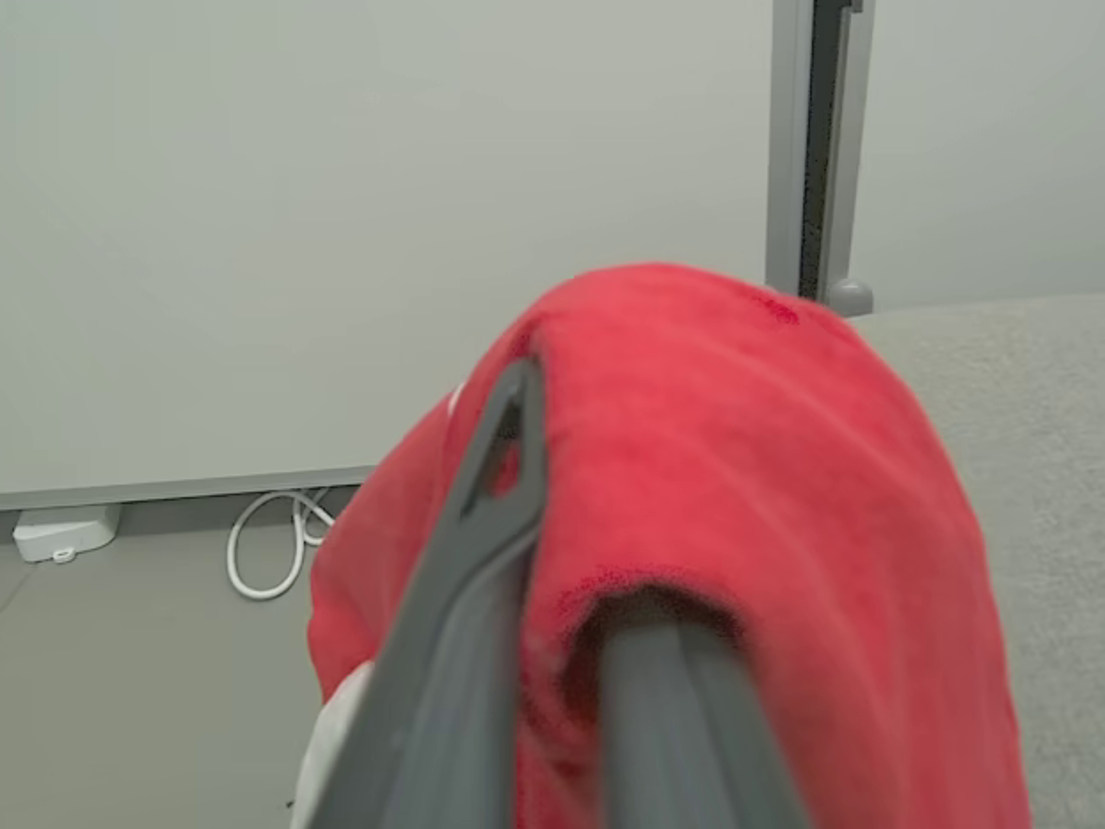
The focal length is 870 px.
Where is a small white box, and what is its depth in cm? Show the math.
Location: (55, 533)
Opposite edges: (15, 538), (116, 531)
Size in pixels = sqrt((116 - 15)**2 + (538 - 531)**2) = 101 px
Physical size ~ 10.1 cm
Depth = focal length * physical size / size in pixels = 870 * 10.1 / 101 = 87.0 cm
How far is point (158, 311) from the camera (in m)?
0.774
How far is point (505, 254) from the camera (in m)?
0.753
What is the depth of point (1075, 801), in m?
0.230
